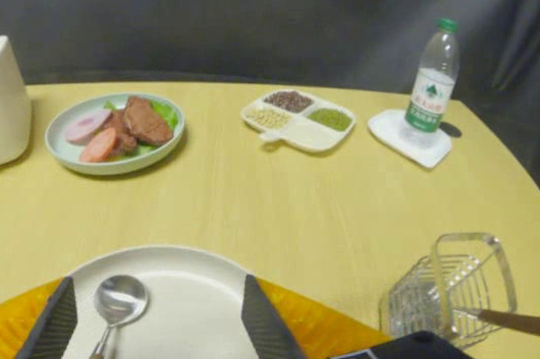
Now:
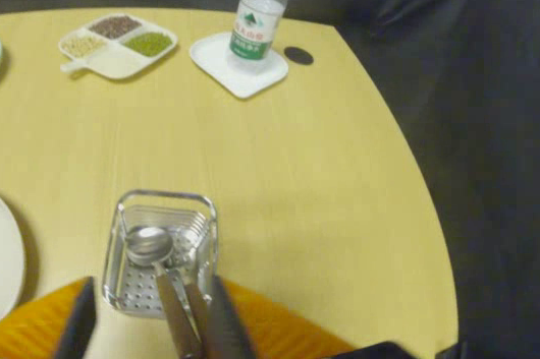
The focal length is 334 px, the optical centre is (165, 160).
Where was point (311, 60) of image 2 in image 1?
[459, 132]
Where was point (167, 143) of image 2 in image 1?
[386, 214]
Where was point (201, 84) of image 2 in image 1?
[389, 157]
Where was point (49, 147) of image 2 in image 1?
[271, 219]
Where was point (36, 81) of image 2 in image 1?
[226, 151]
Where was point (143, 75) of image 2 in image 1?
[337, 149]
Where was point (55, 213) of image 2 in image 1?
[299, 289]
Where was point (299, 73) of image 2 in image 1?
[456, 145]
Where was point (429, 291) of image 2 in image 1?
out of view
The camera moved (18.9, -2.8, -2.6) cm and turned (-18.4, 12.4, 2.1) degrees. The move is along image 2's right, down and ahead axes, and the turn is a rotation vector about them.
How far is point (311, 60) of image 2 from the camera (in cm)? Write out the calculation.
In image 1: (459, 132)
Lens distortion: too large to triangulate
Depth: about 54.2 cm
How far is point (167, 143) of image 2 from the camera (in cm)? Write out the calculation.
In image 1: (386, 214)
Lens distortion: too large to triangulate
Depth: about 42.3 cm
